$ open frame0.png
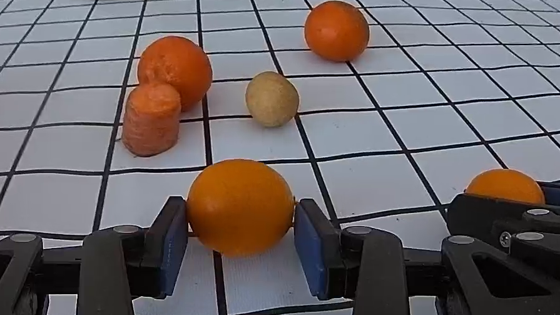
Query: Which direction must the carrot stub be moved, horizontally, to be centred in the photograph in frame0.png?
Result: right
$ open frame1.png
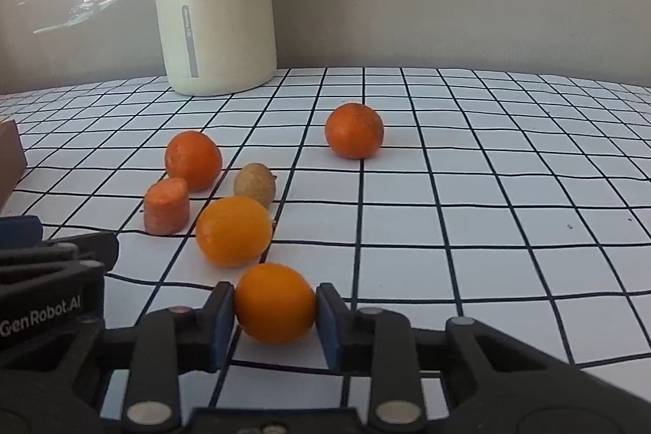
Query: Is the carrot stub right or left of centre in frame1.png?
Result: left
